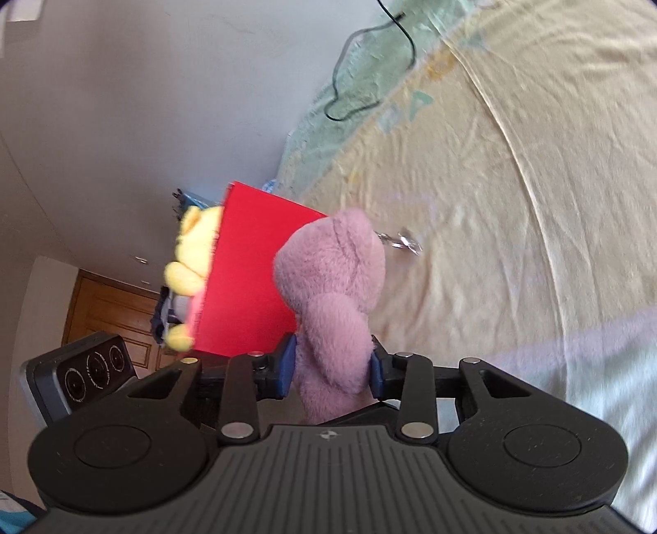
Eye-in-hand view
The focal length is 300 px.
[INFO] closest to lens, the surface at (516,317) or the surface at (443,227): The surface at (516,317).
[INFO] the surface at (95,221) depth: 130.0 cm.
[INFO] deeper of the surface at (347,299) and the surface at (108,265): The surface at (108,265).
[INFO] the surface at (515,122) z distance from camera: 15.7 cm.
[INFO] point-to-point distance the surface at (108,265)–the surface at (95,221): 76.9 cm.
